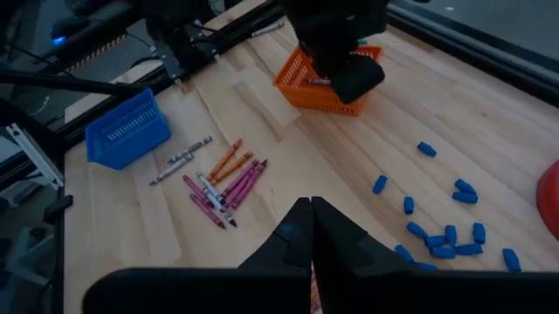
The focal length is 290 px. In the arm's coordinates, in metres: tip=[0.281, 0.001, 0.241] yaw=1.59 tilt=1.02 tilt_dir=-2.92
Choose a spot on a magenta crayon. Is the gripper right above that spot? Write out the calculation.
Magenta crayon: pixel (255, 162)
Where the gripper would land: (364, 308)
Gap right in the image ≈ -0.134 m
Gap up in the image ≈ 0.213 m
Image right, in the arm's axes = (cos(yaw), sin(yaw)) = (cos(1.59), sin(1.59)) = (-0.019, 1.000)
Image up, in the arm's axes = (-sin(yaw), cos(yaw)) = (-1.000, -0.019)
Move = gap right * image right + gap up * image up = -0.134 * (-0.019, 1.000) + 0.213 * (-1.000, -0.019) = (-0.210, -0.138) m
New position = tip + move = (0.281, 0.001) + (-0.210, -0.138) = (0.071, -0.137) m
Length of the move = sqrt((-0.210)^2 + (-0.138)^2) = 0.251 m
Lined up (within 0.02 m)? 0.251 >= 0.02, so no
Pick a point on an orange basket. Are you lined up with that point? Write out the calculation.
Orange basket: pixel (307, 95)
Where the gripper would land: (364, 308)
Gap right in the image ≈ -0.036 m
Gap up in the image ≈ 0.303 m
Image right, in the arm's axes = (cos(yaw), sin(yaw)) = (cos(1.59), sin(1.59)) = (-0.019, 1.000)
Image up, in the arm's axes = (-sin(yaw), cos(yaw)) = (-1.000, -0.019)
Move = gap right * image right + gap up * image up = -0.036 * (-0.019, 1.000) + 0.303 * (-1.000, -0.019) = (-0.302, -0.042) m
New position = tip + move = (0.281, 0.001) + (-0.302, -0.042) = (-0.021, -0.041) m
Length of the move = sqrt((-0.302)^2 + (-0.042)^2) = 0.305 m
Lined up (within 0.02 m)? 0.305 >= 0.02, so no
